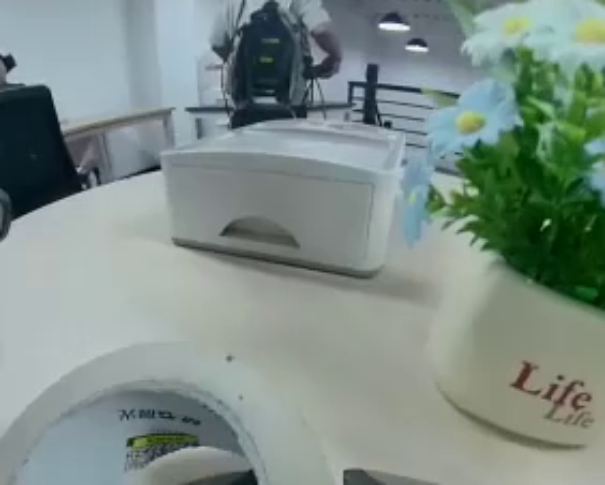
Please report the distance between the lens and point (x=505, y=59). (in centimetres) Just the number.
9.6
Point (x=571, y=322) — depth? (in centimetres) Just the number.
10.2
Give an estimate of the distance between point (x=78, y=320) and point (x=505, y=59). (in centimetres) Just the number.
27.7
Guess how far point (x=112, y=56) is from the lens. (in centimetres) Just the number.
271.3
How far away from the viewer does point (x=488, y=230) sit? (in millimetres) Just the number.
122
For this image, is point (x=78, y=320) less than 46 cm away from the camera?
yes
